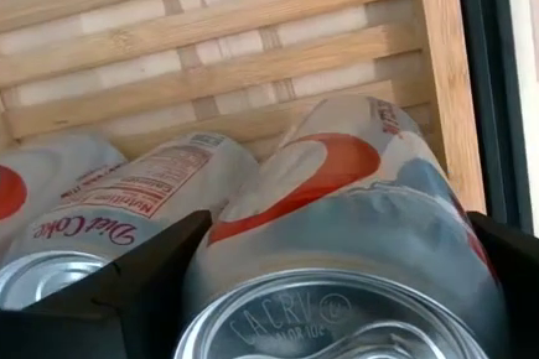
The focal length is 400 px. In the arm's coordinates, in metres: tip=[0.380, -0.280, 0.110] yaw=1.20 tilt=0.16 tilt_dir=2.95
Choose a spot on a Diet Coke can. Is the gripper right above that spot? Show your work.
Diet Coke can: at (335, 233)
Where the gripper would land: (345, 226)
Gap right in the image ≈ -0.004 m
Gap up in the image ≈ 0.013 m
Image right, in the arm's axes = (cos(yaw), sin(yaw)) = (cos(1.20), sin(1.20)) = (0.362, 0.932)
Image up, in the arm's axes = (-sin(yaw), cos(yaw)) = (-0.932, 0.362)
Move = gap right × image right + gap up × image up = -0.004 × (0.362, 0.932) + 0.013 × (-0.932, 0.362) = (-0.014, 0.001) m
Goal = tip + move = (0.380, -0.280) + (-0.014, 0.001) = (0.366, -0.279) m
Distance to move = √((-0.014)² + 0.001²) = 0.014 m
Lined up (within 0.02 m)? 0.014 < 0.02, so yes
